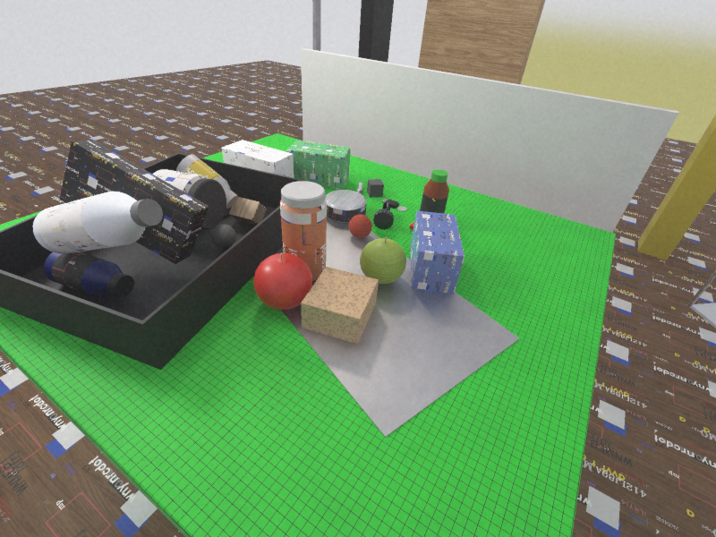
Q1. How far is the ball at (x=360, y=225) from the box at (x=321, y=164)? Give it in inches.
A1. 9.2

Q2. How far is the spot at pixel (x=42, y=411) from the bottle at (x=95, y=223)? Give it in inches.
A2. 39.2

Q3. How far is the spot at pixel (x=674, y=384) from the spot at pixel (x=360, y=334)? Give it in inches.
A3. 54.6

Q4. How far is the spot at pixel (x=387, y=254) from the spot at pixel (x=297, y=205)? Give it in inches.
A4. 5.8

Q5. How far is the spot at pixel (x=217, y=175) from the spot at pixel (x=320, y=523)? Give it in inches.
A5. 21.4

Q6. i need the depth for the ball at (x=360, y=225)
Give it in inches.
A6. 25.9

